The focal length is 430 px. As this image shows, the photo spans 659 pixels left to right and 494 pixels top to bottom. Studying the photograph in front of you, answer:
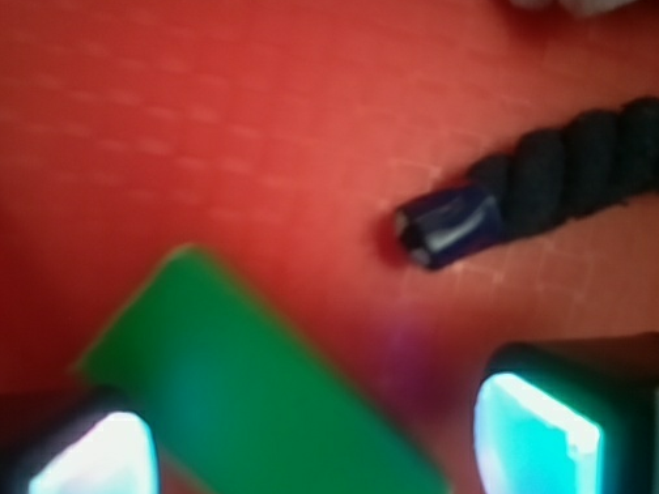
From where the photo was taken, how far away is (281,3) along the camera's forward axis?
93mm

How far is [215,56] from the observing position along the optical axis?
92mm

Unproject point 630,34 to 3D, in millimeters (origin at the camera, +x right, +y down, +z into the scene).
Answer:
(71, -50, 98)

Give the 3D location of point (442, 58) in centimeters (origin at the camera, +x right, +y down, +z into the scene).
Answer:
(2.5, -4.2, 9.5)

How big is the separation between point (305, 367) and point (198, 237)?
0.035 m

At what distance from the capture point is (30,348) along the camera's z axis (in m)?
0.087

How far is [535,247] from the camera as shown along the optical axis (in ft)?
0.313

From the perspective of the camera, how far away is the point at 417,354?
0.307ft

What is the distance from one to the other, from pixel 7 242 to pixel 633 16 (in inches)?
5.98

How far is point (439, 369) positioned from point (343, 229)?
37 mm

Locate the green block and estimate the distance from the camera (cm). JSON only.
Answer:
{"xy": [263, 409], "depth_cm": 8.3}

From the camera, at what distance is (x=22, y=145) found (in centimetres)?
8.8

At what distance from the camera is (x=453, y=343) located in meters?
0.094

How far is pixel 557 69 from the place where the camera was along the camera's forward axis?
0.097m

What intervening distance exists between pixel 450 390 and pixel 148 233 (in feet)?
0.241
